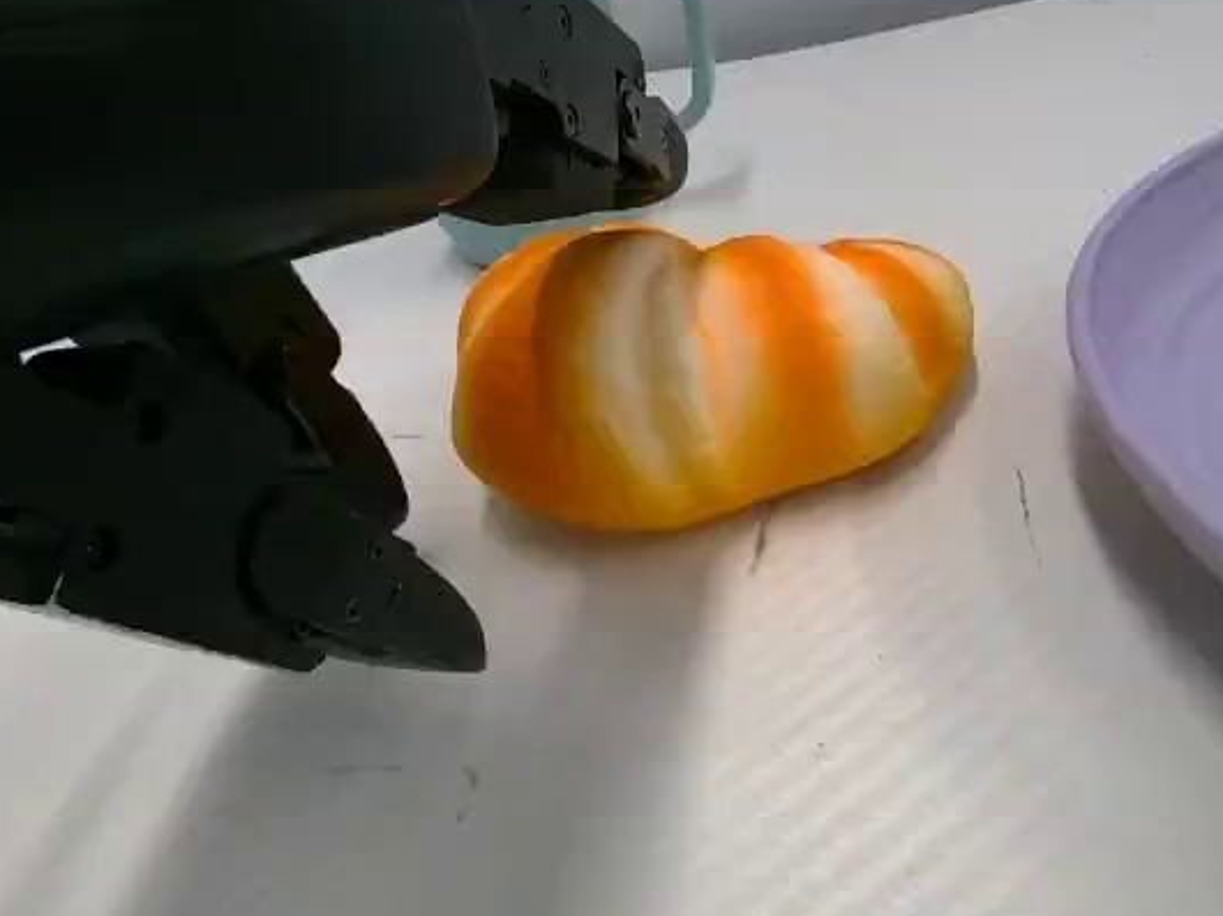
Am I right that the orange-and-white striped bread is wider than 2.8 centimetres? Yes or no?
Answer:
Yes
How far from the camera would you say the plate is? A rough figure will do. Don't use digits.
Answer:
Seventeen centimetres
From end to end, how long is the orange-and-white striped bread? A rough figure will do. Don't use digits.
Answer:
Nine centimetres
